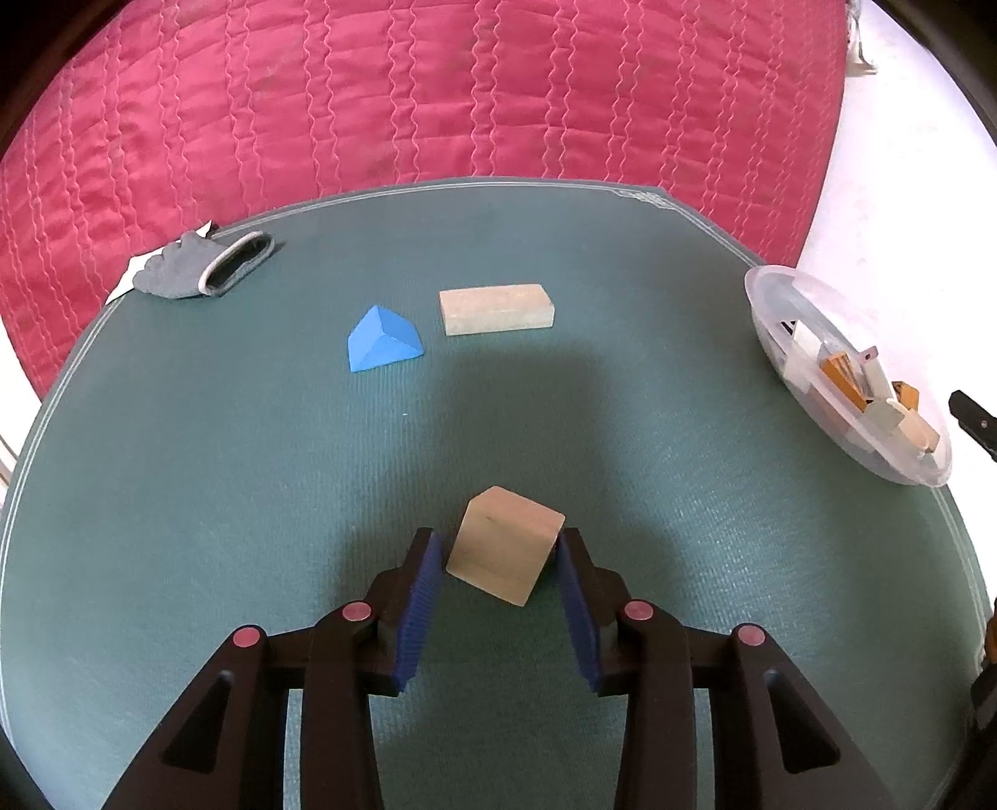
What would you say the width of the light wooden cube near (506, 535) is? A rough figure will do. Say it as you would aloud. Three centimetres
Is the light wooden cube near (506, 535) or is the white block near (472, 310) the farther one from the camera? The white block
